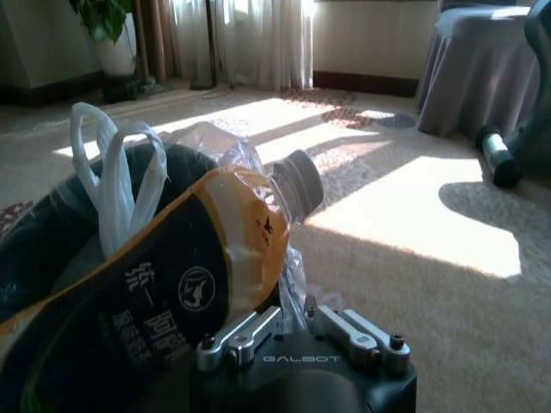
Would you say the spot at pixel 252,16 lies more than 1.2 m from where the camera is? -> yes
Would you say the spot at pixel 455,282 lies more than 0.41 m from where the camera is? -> yes
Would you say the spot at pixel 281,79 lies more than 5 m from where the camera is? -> no
